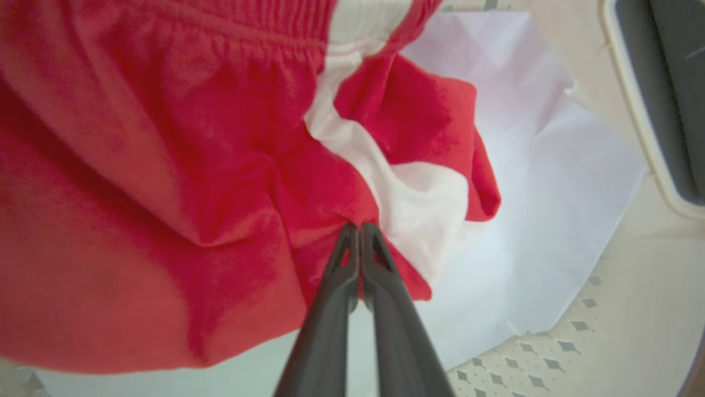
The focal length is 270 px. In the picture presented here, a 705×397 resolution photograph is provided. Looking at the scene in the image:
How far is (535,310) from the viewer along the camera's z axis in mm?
279

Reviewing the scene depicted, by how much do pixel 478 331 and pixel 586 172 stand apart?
206 millimetres

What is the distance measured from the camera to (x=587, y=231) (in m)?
0.29

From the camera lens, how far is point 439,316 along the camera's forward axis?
0.788 feet

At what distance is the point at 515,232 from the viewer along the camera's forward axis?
0.861 feet

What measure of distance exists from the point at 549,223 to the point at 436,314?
0.16 meters

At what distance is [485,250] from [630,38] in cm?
27.5

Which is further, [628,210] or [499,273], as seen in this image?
[628,210]

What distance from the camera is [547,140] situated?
0.27m

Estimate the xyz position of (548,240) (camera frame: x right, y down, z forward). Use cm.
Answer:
(20.5, 3.2, 27.5)

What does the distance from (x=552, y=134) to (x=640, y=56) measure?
5.21 inches

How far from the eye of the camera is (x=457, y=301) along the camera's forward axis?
0.810 feet

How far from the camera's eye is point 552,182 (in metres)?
0.27

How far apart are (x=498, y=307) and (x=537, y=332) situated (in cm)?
6.4

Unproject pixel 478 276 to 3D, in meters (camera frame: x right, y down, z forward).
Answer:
(0.119, 0.063, 0.252)

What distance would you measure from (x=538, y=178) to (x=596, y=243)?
114 millimetres

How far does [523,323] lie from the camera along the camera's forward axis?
0.905 feet

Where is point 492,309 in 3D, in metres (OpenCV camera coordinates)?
(0.139, 0.099, 0.263)

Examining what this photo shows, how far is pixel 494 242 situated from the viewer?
25.5 centimetres
